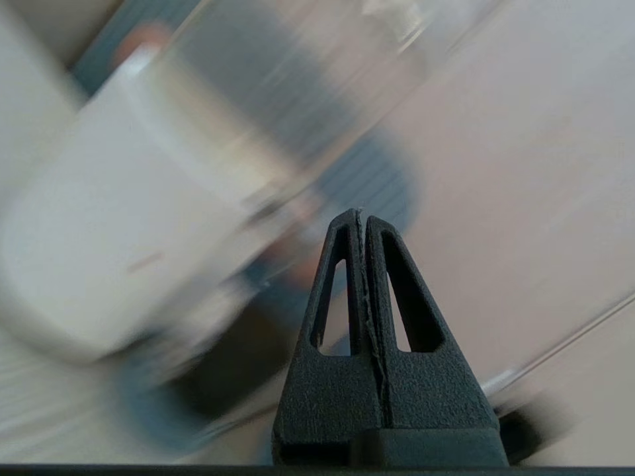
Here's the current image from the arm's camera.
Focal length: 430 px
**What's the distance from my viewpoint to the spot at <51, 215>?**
The camera is 15.0in from the spot at <51, 215>.

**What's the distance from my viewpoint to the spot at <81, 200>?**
The camera is 14.7in from the spot at <81, 200>.

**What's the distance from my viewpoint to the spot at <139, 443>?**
The camera is 17.2in from the spot at <139, 443>.

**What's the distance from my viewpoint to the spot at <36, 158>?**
The camera is 24.8in from the spot at <36, 158>.

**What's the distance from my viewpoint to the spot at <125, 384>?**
The camera is 18.5in from the spot at <125, 384>.

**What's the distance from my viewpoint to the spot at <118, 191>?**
The camera is 14.2in from the spot at <118, 191>.

